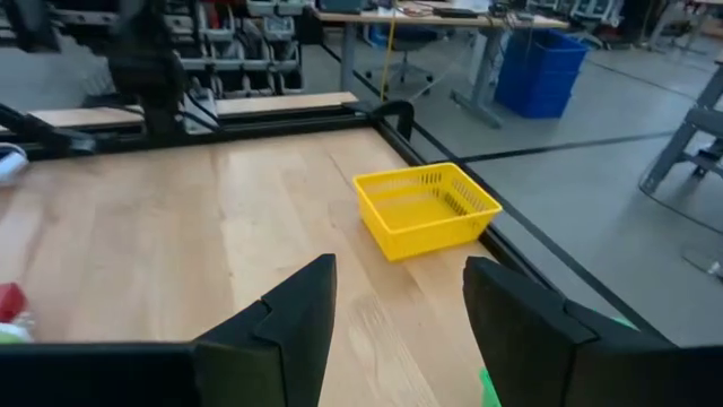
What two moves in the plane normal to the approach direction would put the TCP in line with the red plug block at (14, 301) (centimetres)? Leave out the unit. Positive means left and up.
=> (31.8, -13.4)
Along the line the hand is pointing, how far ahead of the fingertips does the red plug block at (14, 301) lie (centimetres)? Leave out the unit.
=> 17.1
